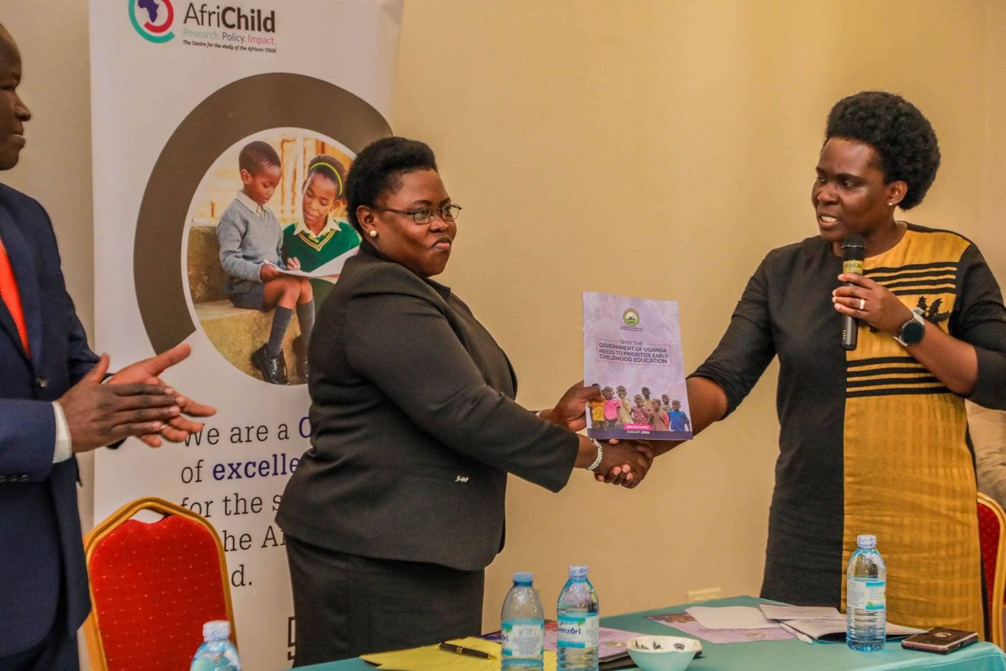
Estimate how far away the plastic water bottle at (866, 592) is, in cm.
205.7
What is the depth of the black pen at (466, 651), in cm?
196.9
